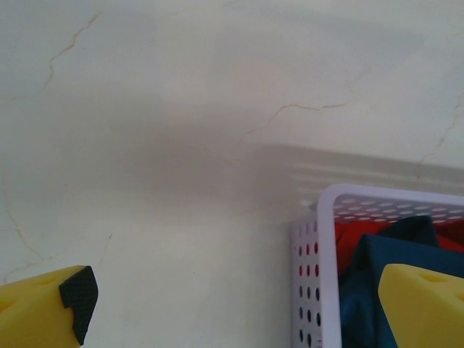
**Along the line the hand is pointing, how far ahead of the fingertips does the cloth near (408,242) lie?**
3.7 inches forward.

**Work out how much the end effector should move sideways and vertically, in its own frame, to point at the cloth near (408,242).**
Go 4.9 inches right and 2.4 inches down.

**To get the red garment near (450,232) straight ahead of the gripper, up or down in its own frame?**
Move the gripper down.

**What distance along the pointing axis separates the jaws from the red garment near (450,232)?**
That'd be 5.4 inches.

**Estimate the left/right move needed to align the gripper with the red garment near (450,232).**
It's 7.6 inches right.

